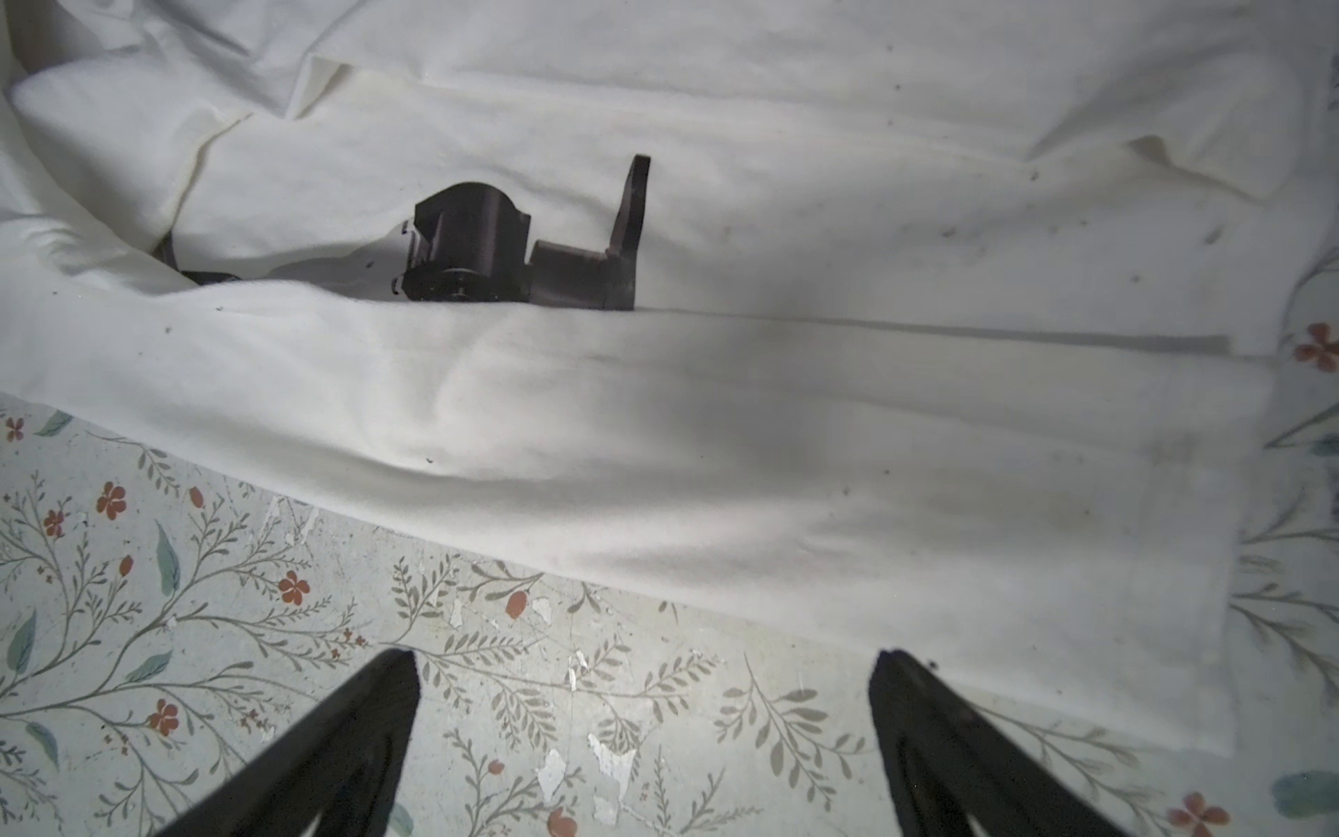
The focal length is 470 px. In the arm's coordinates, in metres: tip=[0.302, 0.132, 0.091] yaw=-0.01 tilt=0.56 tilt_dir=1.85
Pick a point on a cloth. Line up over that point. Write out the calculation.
Cloth: at (867, 483)
Spot straight below the gripper: (679, 572)
Error right in the image ≈ 0.065 m
Error up in the image ≈ 0.031 m
Image right, in the arm's axes = (cos(yaw), sin(yaw)) = (cos(-0.01), sin(-0.01)) = (1.000, -0.010)
Image up, in the arm's axes = (-sin(yaw), cos(yaw)) = (0.010, 1.000)
Move = error right · image right + error up · image up = 0.065 · (1.000, -0.010) + 0.031 · (0.010, 1.000) = (0.065, 0.030) m
New position = tip + move = (0.302, 0.132) + (0.065, 0.030) = (0.367, 0.162) m
Distance to move = √(0.065² + 0.030²) = 0.072 m
Lined up before the move (within 0.02 m)? 0.072 ≥ 0.02, so no
